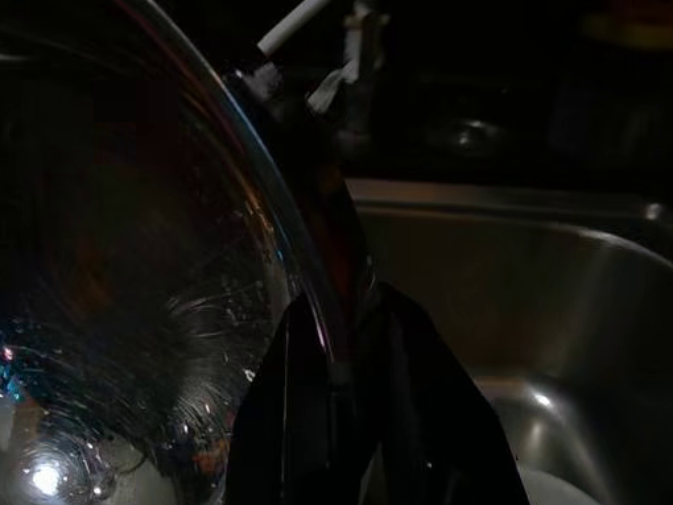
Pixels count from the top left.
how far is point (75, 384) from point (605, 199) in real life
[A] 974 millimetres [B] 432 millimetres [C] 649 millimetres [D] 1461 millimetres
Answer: [B]
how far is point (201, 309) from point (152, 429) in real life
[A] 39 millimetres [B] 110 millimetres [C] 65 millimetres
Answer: [A]
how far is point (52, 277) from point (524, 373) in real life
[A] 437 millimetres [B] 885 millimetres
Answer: [A]
